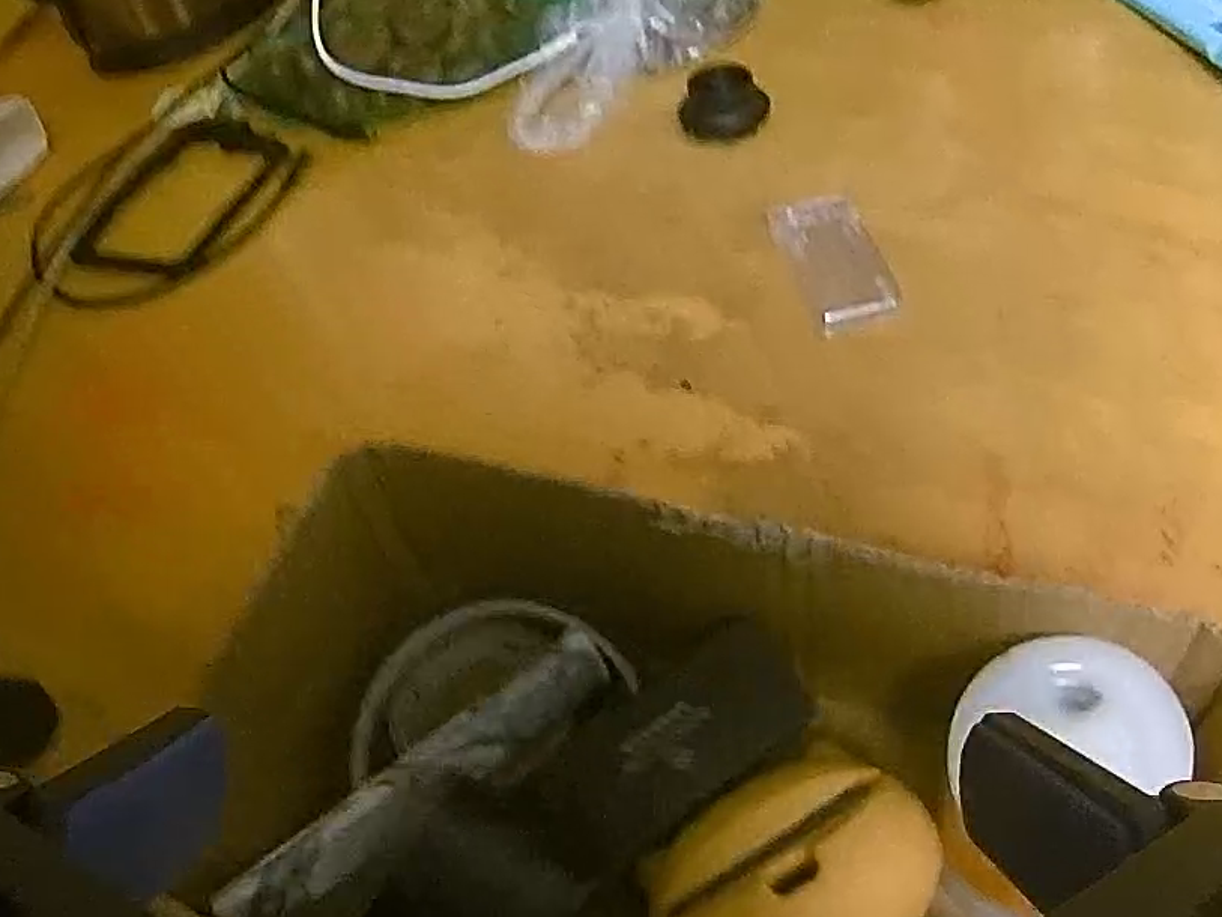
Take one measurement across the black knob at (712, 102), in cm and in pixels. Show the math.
True size ≈ 4.2 cm
Opposite edges: (678, 102), (771, 102)
Apparent size = 771 - 678 = 93 px
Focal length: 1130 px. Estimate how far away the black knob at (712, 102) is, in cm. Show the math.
Depth = focal length · true size / apparent size = 1130 · 4.2 / 93 = 51.0 cm
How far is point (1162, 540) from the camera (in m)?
0.32
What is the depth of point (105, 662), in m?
0.36
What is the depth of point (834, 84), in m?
0.50
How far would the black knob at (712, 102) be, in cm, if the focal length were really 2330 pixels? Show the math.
Depth = focal length · true size / apparent size = 2330 · 4.2 / 93 = 105.2 cm
